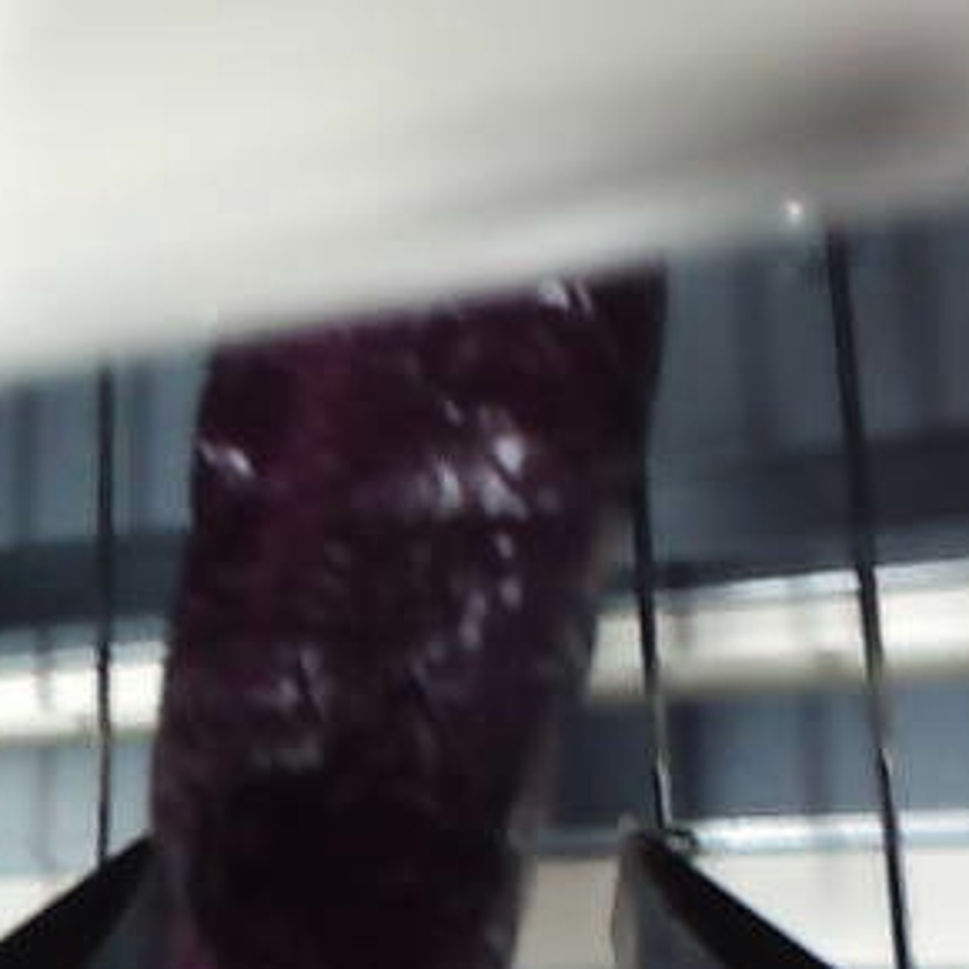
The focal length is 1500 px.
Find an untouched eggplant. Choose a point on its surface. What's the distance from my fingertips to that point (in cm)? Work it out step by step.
Where the fingertips would meet: at (403, 874), depth ≈ 13.4 cm
Untouched eggplant: at (412, 479), depth ≈ 12.0 cm
Forward = object depth - fingertip depth = 12.0 - 13.4 = -1.4 cm
Right of the fingertips ≈ 0.1 cm
Down from the fingertips ≈ -3.4 cm
Total distance = √(forward² + right² + down²) = √((-1.4)² + 0.1² + (-3.4)²) = 3.7 cm
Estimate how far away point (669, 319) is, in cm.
19.3
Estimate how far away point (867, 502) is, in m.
0.181
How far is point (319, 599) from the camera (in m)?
0.121
